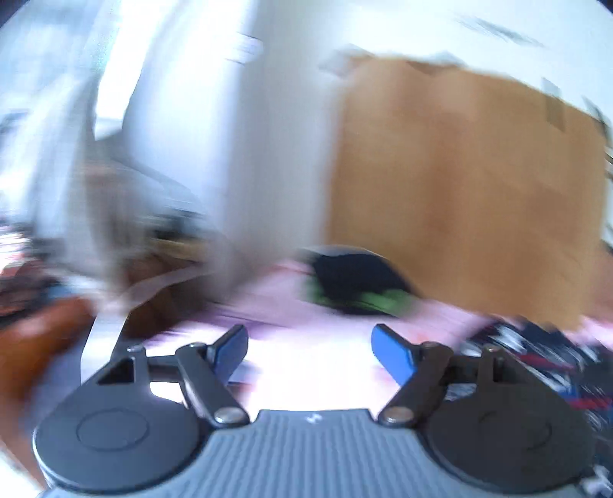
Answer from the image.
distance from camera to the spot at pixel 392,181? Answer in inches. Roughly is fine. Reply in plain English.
Looking through the camera, the spot at pixel 392,181 is about 23 inches away.
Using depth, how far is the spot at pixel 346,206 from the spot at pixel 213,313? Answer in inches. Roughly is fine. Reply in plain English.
The 3D distance between the spot at pixel 346,206 and the spot at pixel 213,313 comes to 14 inches.
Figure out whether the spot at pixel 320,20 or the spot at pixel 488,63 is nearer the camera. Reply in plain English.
Out of the spot at pixel 488,63 and the spot at pixel 320,20, closest to the camera is the spot at pixel 488,63.
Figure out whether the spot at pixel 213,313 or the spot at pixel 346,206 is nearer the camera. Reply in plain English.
Looking at the spot at pixel 346,206 and the spot at pixel 213,313, the camera sits closer to the spot at pixel 213,313.
